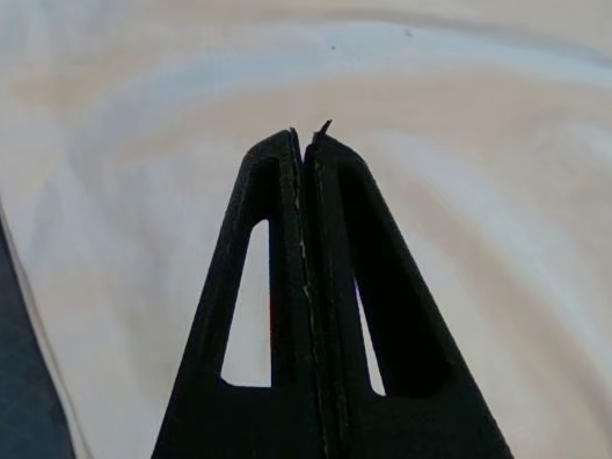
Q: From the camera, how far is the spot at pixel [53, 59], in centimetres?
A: About 23.8 cm from the camera.
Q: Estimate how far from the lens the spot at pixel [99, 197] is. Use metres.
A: 0.250 m.
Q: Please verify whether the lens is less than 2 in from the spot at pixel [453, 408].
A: No
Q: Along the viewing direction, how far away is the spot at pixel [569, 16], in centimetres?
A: About 38.3 cm.
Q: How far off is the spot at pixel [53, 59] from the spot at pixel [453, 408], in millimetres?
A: Roughly 196 mm.
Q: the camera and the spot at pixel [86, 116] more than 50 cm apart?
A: No
